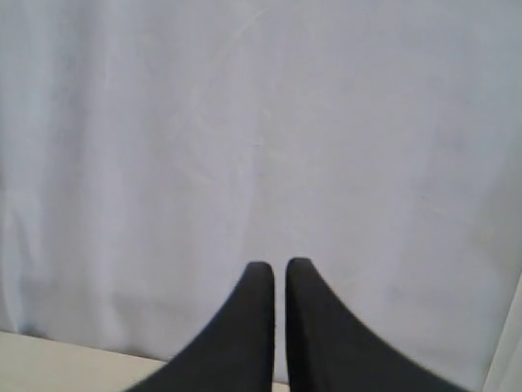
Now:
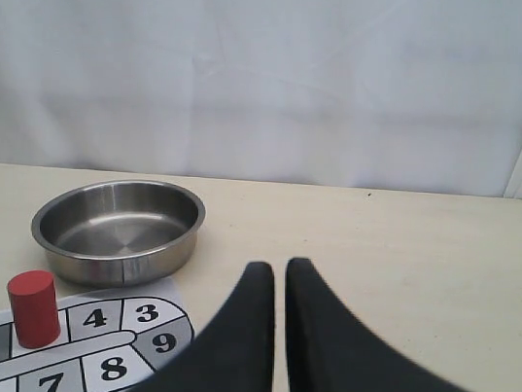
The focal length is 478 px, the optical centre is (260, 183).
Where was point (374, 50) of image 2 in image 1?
[366, 292]
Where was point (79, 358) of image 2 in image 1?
out of view
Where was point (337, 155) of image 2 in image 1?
hidden
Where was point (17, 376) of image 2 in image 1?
out of view
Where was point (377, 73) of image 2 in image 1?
[368, 309]
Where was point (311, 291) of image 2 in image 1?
on the gripper
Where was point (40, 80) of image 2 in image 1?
[115, 285]
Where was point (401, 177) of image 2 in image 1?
hidden
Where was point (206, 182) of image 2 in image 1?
hidden
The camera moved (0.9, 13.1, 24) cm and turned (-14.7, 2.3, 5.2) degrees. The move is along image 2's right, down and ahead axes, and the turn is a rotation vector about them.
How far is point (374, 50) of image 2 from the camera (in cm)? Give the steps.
Match in image 1: (366, 292)
Lens distortion: small
With the camera's turn undone = (366, 292) rotated by (14.7, -2.3, -5.2) degrees = (348, 158)
Shift in y = 158 − 50 = 108 px
Pixels from centre = 158 − 183 = -25 px
Depth = (focal length × move down − pixels from centre × move ahead) ÷ shift = (478 × 13.1 − (-25) × 24) ÷ 108 = (6261.8 − (-600)) ÷ 108 = 6861.8 ÷ 108 = 63.5 cm
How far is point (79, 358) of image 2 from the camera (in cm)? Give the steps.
Match in image 1: out of view, so can't triangulate
Depth by eye ≈ 39.4 cm
